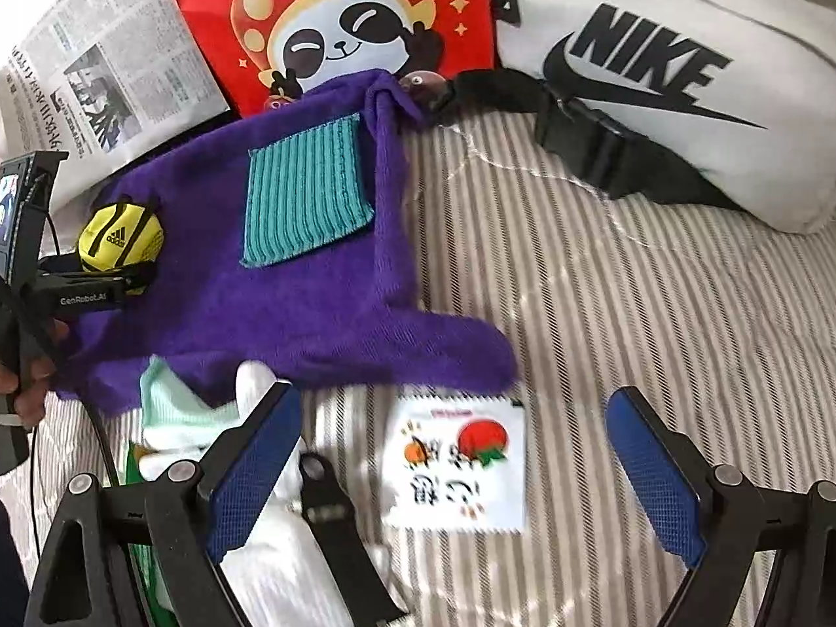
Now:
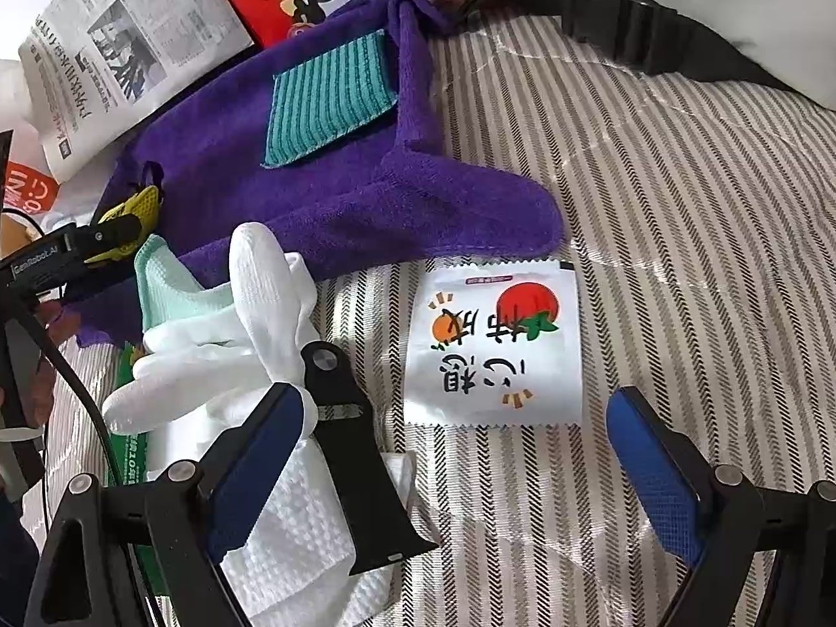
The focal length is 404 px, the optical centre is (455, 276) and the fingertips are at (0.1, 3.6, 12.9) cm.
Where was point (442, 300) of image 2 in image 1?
[411, 427]
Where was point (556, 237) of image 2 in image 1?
[510, 376]
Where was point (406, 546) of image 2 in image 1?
[387, 614]
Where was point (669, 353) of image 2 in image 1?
[596, 482]
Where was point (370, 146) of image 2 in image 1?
[344, 256]
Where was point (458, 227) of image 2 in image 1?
[426, 362]
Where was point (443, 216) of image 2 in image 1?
[413, 360]
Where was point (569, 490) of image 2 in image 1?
[511, 576]
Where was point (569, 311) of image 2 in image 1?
[516, 444]
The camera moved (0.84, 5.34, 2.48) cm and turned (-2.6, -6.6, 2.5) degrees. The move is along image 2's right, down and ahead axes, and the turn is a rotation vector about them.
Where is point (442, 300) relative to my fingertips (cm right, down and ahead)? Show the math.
In image 1: (411, 427)
Lens distortion: too large to triangulate
Depth by eye ≈ 15.8 cm
Right of the camera = (x - centre x) * depth / focal length = (442 - 455) * 15.8 / 404 = -0.5 cm
Down from the camera = (y - centre y) * depth / focal length = (300 - 276) * 15.8 / 404 = 0.9 cm
From the fingertips = (right, down, depth) - fingertips = (-0.5, 0.9, 15.8) - (0.1, 3.6, 12.9) = (-0.6, -2.7, 2.9) cm
Between the fingers? no
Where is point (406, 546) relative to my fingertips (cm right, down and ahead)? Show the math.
In image 1: (387, 614)
Lens distortion: too large to triangulate
Depth by eye ≈ 11.4 cm
Right of the camera ≈ -1.7 cm
Down from the camera ≈ 9.2 cm
From the fingertips = (right, down, depth) - fingertips = (-1.7, 9.2, 11.4) - (0.1, 3.6, 12.9) = (-1.8, 5.6, -1.5) cm
Between the fingers? no
